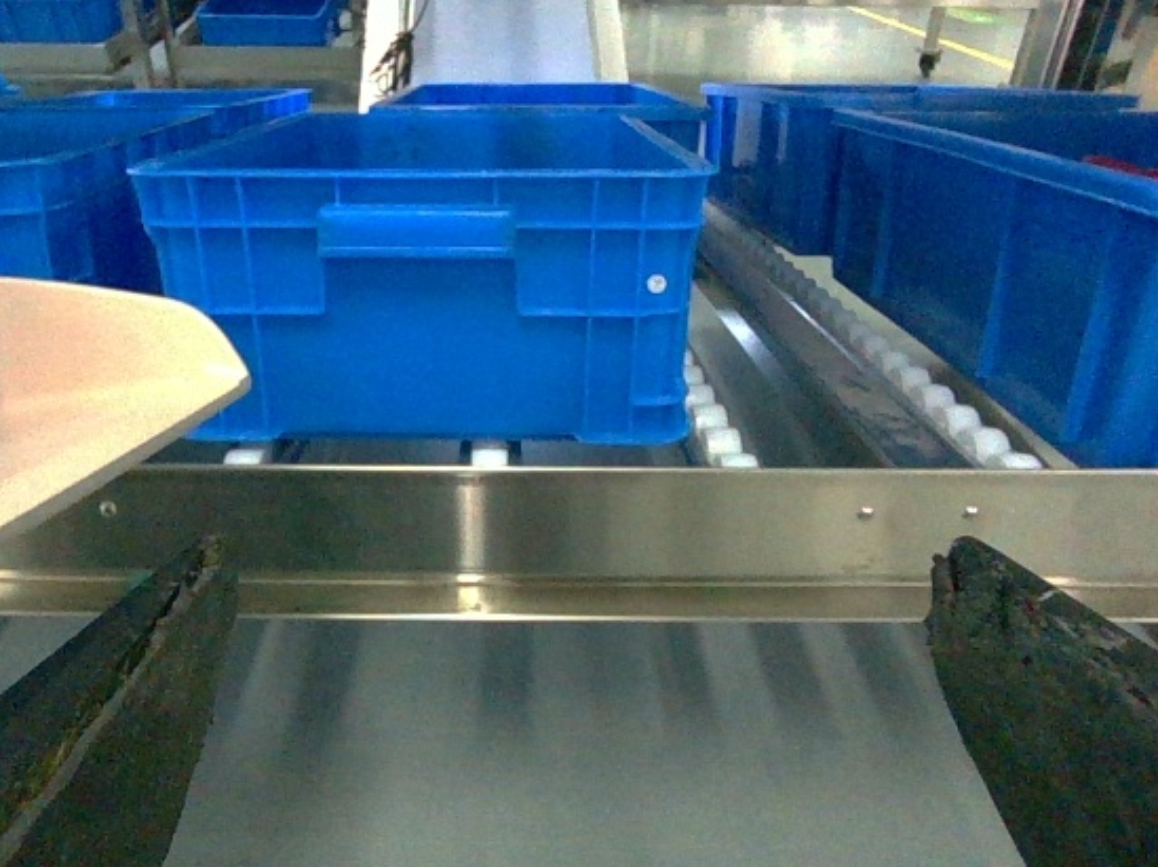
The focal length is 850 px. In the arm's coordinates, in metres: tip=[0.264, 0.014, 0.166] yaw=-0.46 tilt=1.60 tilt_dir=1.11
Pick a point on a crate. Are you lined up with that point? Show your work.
Crate: at (416, 275)
Spot straight below the gripper: (554, 860)
Offset right in the image ≈ -0.061 m
Offset up in the image ≈ 0.357 m
Image right, in the arm's axes = (cos(yaw), sin(yaw)) = (cos(-0.46), sin(-0.46)) = (0.896, -0.444)
Image up, in the arm's axes = (-sin(yaw), cos(yaw)) = (0.444, 0.896)
Move = offset right · image right + offset up · image up = -0.061 · (0.896, -0.444) + 0.357 · (0.444, 0.896) = (0.104, 0.347) m
New position = tip + move = (0.264, 0.014) + (0.104, 0.347) = (0.368, 0.361) m
Distance to move = √(0.104² + 0.347²) = 0.362 m
Lined up (within 0.02 m)? 0.362 ≥ 0.02, so no
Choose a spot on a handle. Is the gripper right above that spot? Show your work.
Handle: at (351, 233)
Spot straight below the gripper: (554, 860)
Offset right in the image ≈ -0.093 m
Offset up in the image ≈ 0.347 m
Image right, in the arm's axes = (cos(yaw), sin(yaw)) = (cos(-0.46), sin(-0.46)) = (0.896, -0.444)
Image up, in the arm's axes = (-sin(yaw), cos(yaw)) = (0.444, 0.896)
Move = offset right · image right + offset up · image up = -0.093 · (0.896, -0.444) + 0.347 · (0.444, 0.896) = (0.071, 0.352) m
New position = tip + move = (0.264, 0.014) + (0.071, 0.352) = (0.335, 0.366) m
Distance to move = √(0.071² + 0.352²) = 0.359 m
Lined up (within 0.02 m)? 0.359 ≥ 0.02, so no
